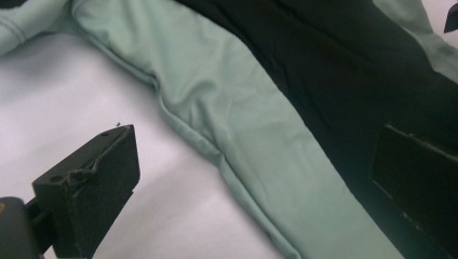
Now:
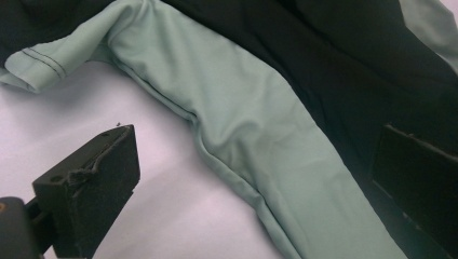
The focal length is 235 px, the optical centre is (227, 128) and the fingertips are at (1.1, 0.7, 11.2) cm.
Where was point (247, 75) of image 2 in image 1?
[207, 40]
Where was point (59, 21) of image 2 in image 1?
out of view
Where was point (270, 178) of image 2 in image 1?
[228, 134]
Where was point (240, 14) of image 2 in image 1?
out of view
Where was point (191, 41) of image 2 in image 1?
[153, 10]
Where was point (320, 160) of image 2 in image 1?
[280, 120]
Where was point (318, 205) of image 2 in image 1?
[278, 161]
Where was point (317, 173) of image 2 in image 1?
[277, 132]
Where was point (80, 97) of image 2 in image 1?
[46, 66]
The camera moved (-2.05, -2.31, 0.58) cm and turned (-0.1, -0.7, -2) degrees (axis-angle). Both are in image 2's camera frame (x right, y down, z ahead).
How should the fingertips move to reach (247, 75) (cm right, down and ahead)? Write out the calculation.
Same point in image 1: (207, 40)
Lens distortion: small
Without the rotation = (207, 40) rotated by (0.1, 0.7, 2) degrees = (213, 39)
Shift in y = 39 - 75 = -36 px
Pixels from centre = 39 - 128 = -89 px
Depth = (focal length * move down - pixels from centre * move ahead) / shift = (235 * (-2.31) - (-89) * 0.58) / (-36) = (-542.85 - (-51.62)) / (-36) = -491.23 / (-36) = 13.6 cm
Right of the camera = (x - centre x) * depth / focal length = (247 - 227) * 13.6 / 235 = 1.2 cm
Down from the camera = (y - centre y) * depth / focal length = (75 - 128) * 13.6 / 235 = -3.1 cm
From the fingertips = (right, down, depth) - fingertips = (1.2, -3.1, 13.6) - (1.1, 0.7, 11.2) = (0.1, -3.8, 2.4) cm
Between the fingers? no
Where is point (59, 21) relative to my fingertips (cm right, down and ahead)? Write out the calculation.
Same point in image 1: out of view, so can't triangulate
Depth ~ 13.3 cm
Right of the camera ~ -9.7 cm
Down from the camera ~ -6.2 cm
From the fingertips = (right, down, depth) - fingertips = (-9.7, -6.2, 13.3) - (1.1, 0.7, 11.2) = (-10.8, -6.9, 2.1) cm
Between the fingers? no
